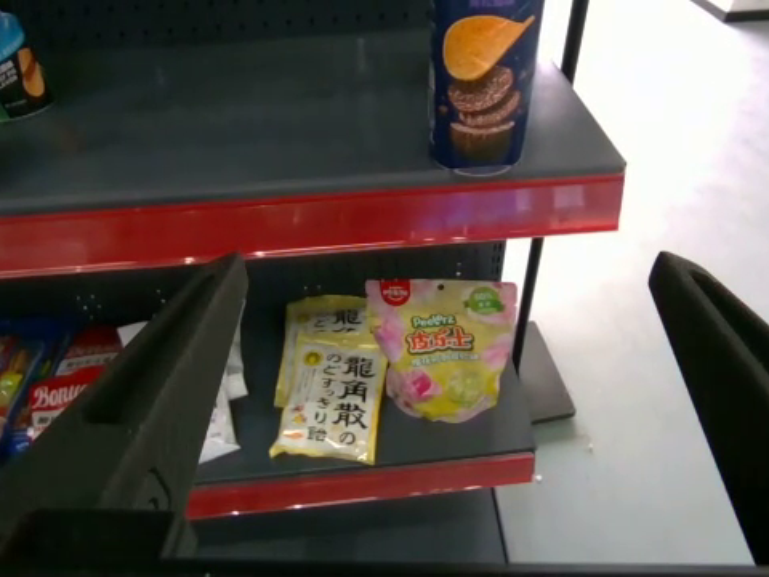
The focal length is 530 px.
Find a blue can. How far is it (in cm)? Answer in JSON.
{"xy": [483, 29], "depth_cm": 29.4}
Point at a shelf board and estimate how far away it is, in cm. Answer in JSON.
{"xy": [209, 151], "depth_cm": 39.6}
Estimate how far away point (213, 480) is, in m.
0.662
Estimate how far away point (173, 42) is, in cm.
56.4
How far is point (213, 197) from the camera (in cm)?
35.4
